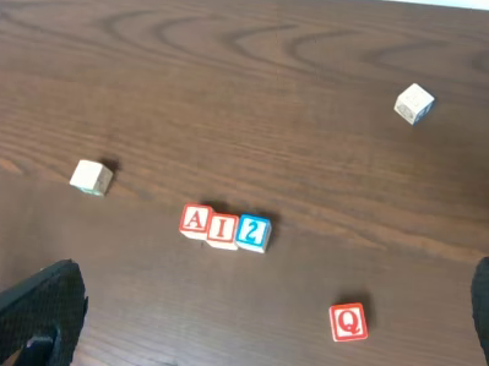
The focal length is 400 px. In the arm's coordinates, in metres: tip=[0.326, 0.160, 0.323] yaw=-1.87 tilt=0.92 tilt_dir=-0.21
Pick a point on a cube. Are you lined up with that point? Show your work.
Cube: pixel (347, 317)
Spot straight below the gripper: (311, 338)
Offset right in the image ≈ 0.035 m
Offset up in the image ≈ 0.017 m
Image right, in the arm's axes = (cos(yaw), sin(yaw)) = (cos(-1.87), sin(-1.87)) = (-0.295, -0.956)
Image up, in the arm's axes = (-sin(yaw), cos(yaw)) = (0.956, -0.295)
Move = offset right × image right + offset up × image up = 0.035 × (-0.295, -0.956) + 0.017 × (0.956, -0.295) = (0.006, -0.038) m
Goal = tip + move = (0.326, 0.160) + (0.006, -0.038) = (0.332, 0.122) m
Length of the move = √(0.006² + (-0.038)²) = 0.038 m
Lined up (within 0.02 m)? 0.038 ≥ 0.02, so no
